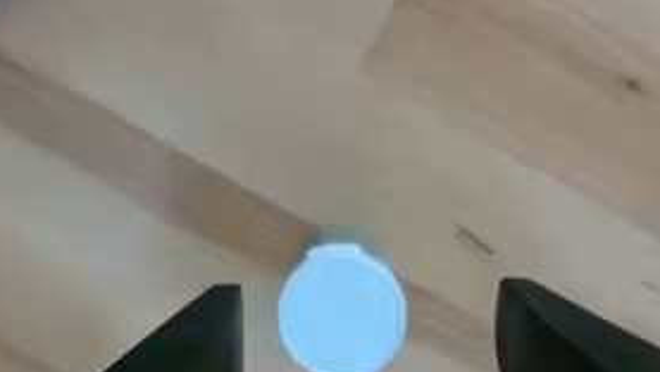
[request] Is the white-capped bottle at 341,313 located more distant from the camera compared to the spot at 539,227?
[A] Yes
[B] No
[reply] B
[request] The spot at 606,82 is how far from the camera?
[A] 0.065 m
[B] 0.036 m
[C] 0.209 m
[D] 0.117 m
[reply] C
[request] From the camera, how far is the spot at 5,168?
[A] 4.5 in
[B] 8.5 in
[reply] B
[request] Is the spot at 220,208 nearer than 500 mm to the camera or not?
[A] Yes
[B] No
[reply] A
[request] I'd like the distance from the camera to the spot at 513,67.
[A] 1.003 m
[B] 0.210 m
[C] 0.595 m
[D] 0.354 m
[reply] B
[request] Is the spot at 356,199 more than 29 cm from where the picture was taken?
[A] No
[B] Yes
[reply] A
